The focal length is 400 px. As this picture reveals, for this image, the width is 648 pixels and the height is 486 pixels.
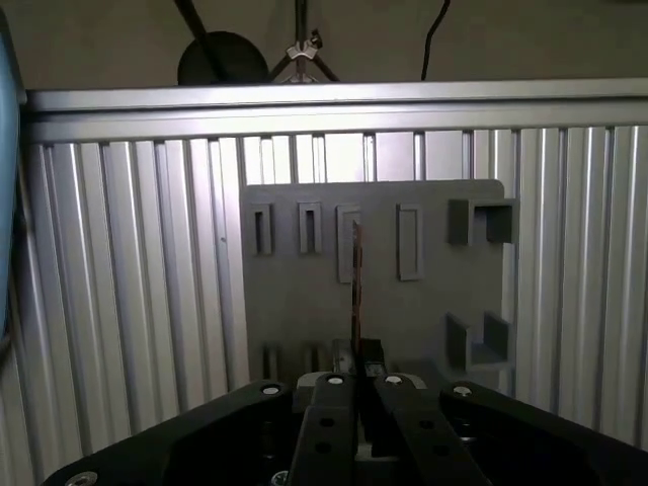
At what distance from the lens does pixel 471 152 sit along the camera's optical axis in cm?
31.7

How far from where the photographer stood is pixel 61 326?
30.6 cm

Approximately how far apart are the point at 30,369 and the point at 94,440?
0.249 feet

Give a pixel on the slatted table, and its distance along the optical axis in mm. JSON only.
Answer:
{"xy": [122, 304], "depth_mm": 308}

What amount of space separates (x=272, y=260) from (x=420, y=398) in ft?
0.69

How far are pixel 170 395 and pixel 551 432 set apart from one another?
299 millimetres

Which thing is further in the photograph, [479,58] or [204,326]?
[479,58]

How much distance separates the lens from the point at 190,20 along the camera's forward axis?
0.73 m

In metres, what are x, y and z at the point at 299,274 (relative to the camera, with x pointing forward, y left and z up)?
(0.306, 0.019, -0.021)

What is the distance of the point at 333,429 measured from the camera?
88 millimetres

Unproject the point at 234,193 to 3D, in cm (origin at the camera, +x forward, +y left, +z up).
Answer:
(30.4, 6.9, 4.1)

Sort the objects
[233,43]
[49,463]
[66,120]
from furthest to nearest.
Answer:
[233,43] > [49,463] > [66,120]

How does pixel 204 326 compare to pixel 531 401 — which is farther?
pixel 531 401

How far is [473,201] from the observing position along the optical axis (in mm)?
273

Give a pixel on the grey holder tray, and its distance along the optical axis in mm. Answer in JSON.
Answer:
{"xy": [425, 314], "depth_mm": 319}

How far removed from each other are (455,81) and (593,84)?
0.11 metres

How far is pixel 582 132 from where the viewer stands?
320 mm

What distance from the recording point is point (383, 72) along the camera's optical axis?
42.07 inches

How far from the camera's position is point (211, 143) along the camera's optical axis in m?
0.30
